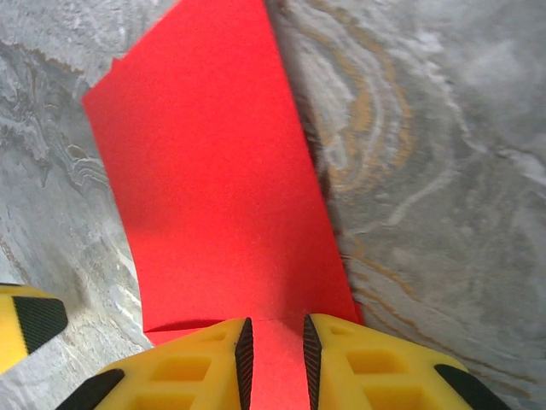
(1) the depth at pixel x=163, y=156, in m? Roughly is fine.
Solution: 0.12
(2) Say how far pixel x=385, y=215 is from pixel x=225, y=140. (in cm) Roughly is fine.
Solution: 5
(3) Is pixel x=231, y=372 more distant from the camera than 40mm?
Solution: Yes.
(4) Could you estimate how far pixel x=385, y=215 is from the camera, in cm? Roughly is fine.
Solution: 8
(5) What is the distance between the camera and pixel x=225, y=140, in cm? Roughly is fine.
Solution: 10
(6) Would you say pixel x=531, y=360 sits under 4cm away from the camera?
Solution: No.
